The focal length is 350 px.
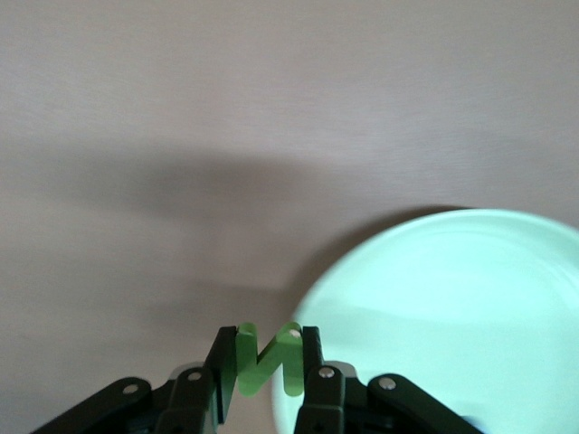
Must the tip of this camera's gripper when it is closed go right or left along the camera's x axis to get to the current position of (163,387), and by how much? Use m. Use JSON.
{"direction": "left", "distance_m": 0.033}

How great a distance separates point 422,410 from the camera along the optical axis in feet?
0.31

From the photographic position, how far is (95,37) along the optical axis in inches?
7.24

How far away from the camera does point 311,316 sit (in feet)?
0.63

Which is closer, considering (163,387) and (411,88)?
(163,387)

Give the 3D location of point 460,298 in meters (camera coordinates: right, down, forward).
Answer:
(0.094, 0.045, 0.195)

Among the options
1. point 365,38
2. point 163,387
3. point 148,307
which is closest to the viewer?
point 163,387

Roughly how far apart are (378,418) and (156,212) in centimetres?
15.2

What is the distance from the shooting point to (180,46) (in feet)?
0.60

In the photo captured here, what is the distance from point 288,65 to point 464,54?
0.301ft

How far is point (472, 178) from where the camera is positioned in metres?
0.19

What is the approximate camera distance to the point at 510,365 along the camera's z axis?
0.656 ft

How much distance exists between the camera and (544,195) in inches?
7.45

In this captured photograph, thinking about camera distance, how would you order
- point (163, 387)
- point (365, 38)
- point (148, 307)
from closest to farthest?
point (163, 387)
point (365, 38)
point (148, 307)

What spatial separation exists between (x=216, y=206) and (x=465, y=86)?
0.485ft

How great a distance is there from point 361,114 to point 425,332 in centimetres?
12.7

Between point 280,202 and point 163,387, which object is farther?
point 280,202

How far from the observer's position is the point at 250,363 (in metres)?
0.15

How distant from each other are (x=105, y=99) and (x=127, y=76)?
1.8 centimetres

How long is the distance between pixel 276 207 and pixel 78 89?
0.411 ft

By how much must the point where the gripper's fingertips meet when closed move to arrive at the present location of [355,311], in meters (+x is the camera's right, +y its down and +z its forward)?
(0.047, -0.007, 0.033)

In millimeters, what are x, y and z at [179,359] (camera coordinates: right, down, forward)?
(-67, 85, 209)

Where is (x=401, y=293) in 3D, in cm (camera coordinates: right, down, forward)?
(6.1, 4.2, 19.5)

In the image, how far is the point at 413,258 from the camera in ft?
0.63

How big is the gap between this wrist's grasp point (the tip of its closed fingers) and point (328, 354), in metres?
0.05

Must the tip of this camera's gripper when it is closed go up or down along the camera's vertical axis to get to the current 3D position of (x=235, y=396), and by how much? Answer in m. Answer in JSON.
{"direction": "down", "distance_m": 0.049}

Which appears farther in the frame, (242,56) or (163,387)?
(242,56)
